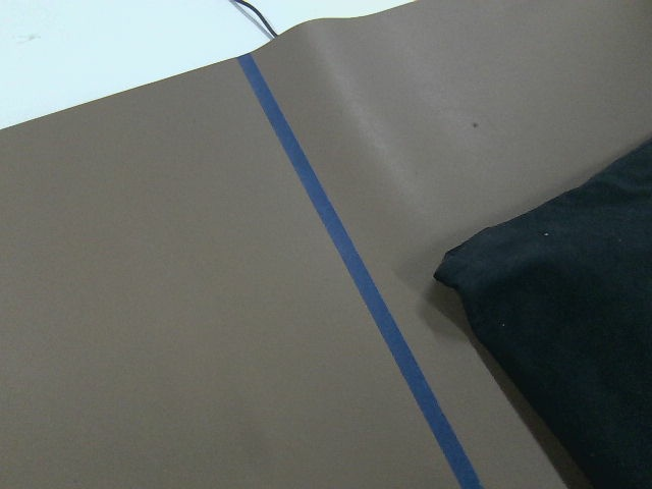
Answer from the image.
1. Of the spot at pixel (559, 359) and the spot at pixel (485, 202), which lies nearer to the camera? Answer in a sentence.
The spot at pixel (559, 359) sits closer.
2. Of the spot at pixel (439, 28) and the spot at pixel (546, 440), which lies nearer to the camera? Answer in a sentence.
The spot at pixel (546, 440) sits closer.
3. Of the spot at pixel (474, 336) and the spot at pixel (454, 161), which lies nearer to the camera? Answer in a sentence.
The spot at pixel (474, 336) sits closer.
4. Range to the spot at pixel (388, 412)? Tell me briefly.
Roughly 245 mm.
